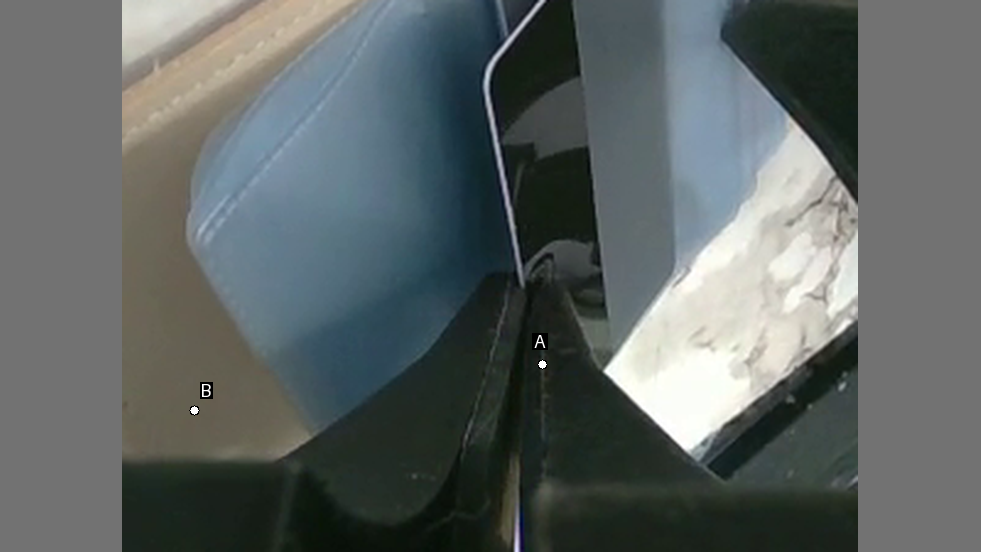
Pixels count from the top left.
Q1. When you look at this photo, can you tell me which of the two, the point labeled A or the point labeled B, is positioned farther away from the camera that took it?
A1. The point labeled B.

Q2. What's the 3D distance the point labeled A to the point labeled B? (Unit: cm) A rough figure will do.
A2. Approx. 6 cm.

